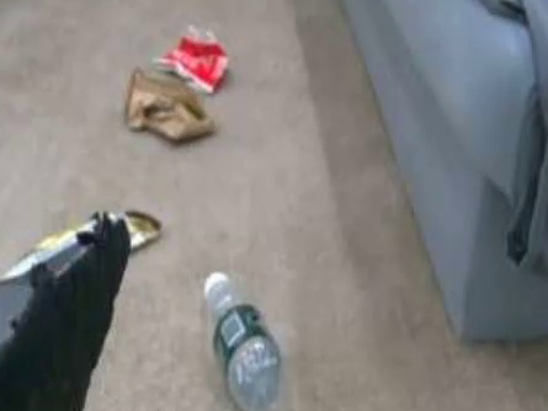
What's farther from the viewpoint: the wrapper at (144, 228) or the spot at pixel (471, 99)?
the wrapper at (144, 228)
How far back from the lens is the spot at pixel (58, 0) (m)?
about 1.527m
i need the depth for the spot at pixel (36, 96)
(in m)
about 1.176m
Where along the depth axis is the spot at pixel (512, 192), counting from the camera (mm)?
about 538mm
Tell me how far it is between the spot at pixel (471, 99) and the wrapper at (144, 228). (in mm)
about 485mm
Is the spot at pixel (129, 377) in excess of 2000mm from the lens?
nope
